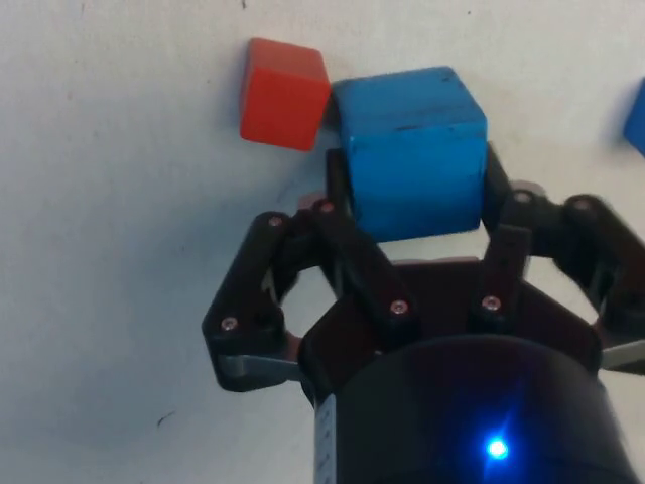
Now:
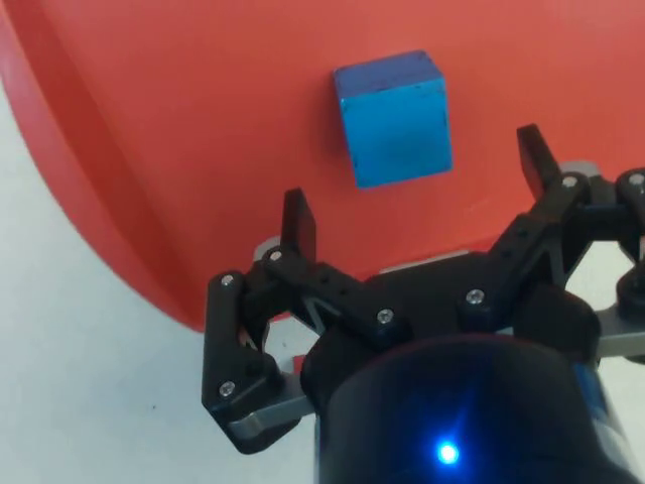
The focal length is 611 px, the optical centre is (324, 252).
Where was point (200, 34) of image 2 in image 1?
out of view
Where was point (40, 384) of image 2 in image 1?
out of view
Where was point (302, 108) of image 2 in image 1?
out of view
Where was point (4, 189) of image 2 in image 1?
out of view
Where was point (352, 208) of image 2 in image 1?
out of view
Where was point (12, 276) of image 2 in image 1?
out of view
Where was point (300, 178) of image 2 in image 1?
out of view
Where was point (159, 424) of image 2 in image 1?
out of view
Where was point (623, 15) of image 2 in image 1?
out of view
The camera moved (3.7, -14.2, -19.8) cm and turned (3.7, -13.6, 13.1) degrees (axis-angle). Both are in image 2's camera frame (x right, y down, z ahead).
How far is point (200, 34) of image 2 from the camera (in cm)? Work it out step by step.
Match in image 1: out of view, so can't triangulate
Depth by eye ≈ 31.5 cm
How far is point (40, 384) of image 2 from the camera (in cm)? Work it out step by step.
Match in image 1: out of view, so can't triangulate
Depth by eye ≈ 44.8 cm
